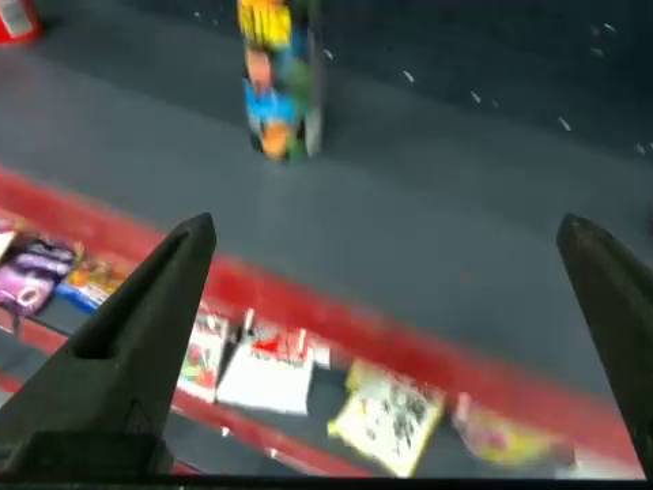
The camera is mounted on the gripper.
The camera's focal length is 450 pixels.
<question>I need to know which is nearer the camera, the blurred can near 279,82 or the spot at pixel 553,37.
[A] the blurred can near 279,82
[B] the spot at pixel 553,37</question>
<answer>A</answer>
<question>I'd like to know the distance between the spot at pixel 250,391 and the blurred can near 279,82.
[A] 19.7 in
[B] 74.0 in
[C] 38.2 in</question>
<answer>A</answer>
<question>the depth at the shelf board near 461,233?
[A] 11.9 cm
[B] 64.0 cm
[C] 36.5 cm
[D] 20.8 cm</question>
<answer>C</answer>
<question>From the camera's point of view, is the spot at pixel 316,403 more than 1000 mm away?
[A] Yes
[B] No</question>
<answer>B</answer>
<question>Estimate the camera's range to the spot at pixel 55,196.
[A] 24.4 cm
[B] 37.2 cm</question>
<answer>B</answer>
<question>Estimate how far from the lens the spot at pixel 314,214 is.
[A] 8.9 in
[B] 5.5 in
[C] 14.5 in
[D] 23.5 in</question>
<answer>C</answer>
